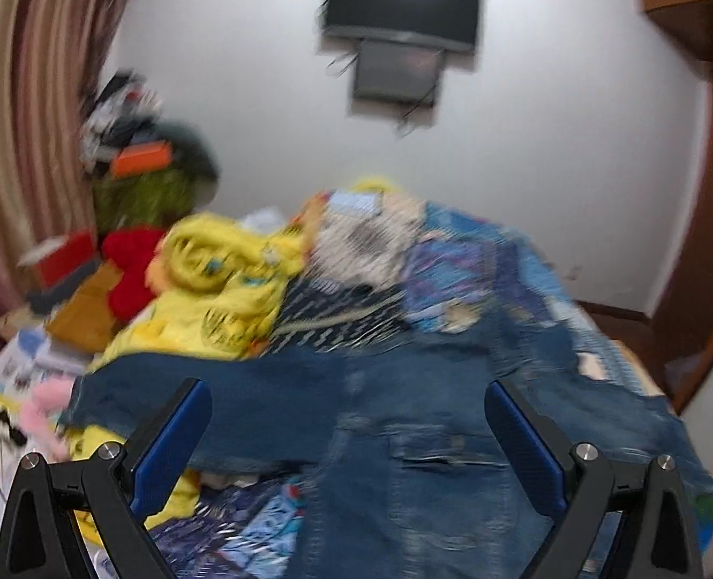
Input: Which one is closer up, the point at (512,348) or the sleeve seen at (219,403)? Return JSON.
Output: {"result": "sleeve seen at (219,403)"}
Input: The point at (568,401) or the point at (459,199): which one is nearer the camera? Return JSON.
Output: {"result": "point at (568,401)"}
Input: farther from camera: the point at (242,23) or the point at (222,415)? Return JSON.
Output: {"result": "point at (242,23)"}
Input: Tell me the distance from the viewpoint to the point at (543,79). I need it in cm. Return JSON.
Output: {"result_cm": 124.6}
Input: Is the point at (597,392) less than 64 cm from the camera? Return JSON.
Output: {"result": true}
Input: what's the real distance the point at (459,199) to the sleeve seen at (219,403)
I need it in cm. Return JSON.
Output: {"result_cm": 157.5}
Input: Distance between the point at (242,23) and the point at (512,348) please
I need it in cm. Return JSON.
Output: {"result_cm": 186.6}
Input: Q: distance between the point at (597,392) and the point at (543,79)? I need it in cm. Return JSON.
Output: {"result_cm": 161.2}
